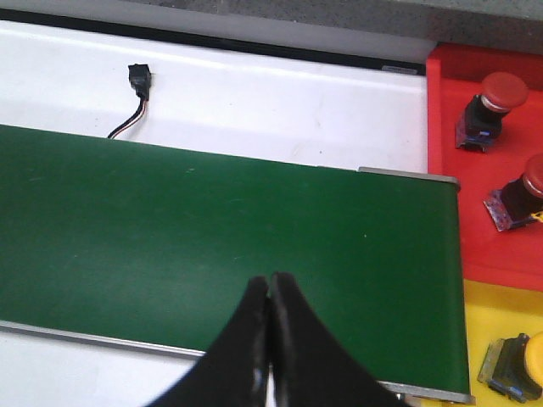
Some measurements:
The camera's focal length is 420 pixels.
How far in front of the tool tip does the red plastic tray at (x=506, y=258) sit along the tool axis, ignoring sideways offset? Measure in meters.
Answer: 0.226 meters from the fingertips.
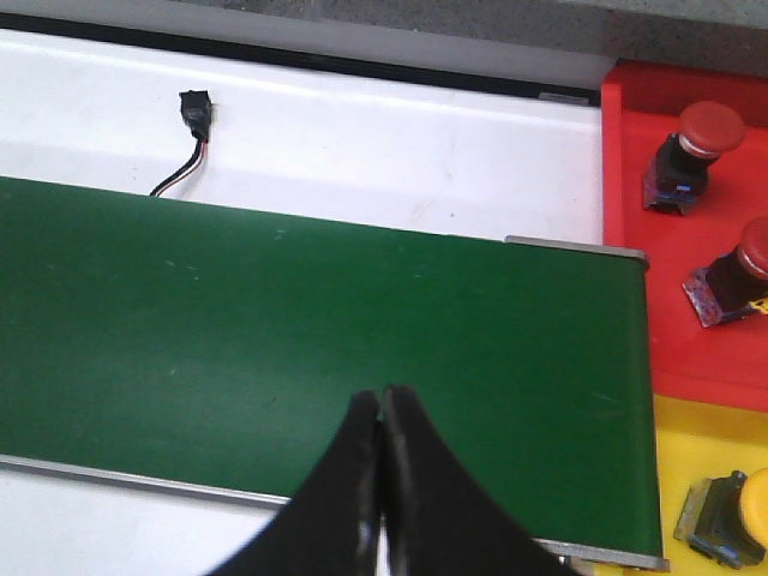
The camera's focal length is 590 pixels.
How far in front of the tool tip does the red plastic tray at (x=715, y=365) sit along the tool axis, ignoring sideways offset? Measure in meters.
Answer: 0.226 meters from the fingertips.
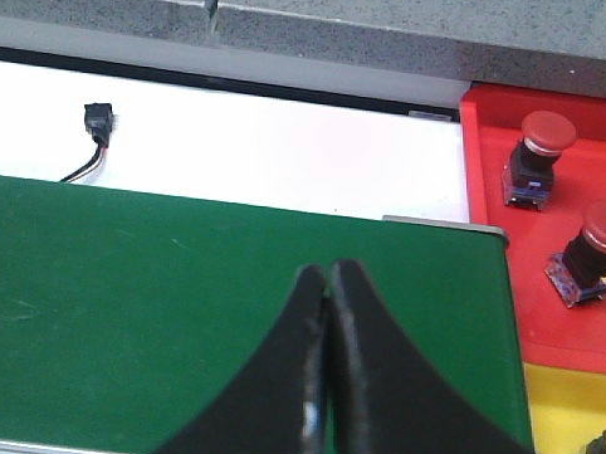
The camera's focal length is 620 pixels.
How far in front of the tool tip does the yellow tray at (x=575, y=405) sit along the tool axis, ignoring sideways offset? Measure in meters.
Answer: 0.201 meters from the fingertips.
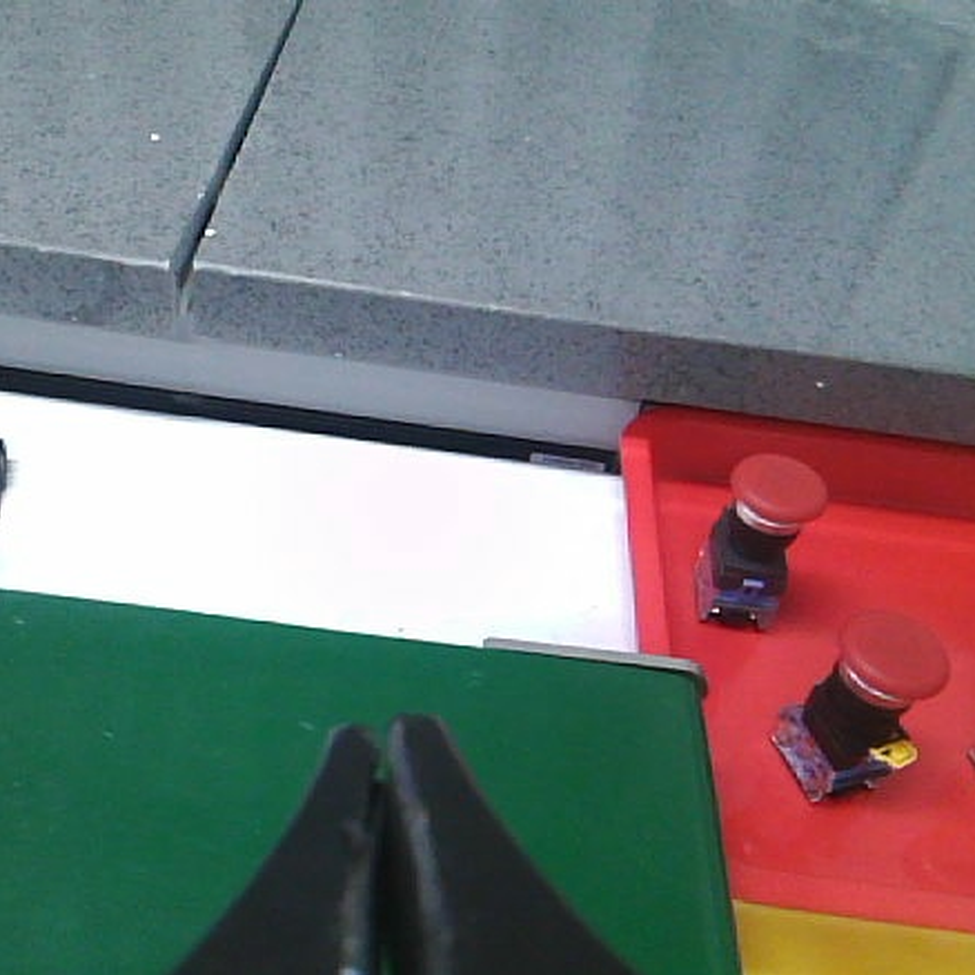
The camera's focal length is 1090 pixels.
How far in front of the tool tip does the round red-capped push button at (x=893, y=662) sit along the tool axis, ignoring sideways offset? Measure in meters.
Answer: 0.243 meters from the fingertips.
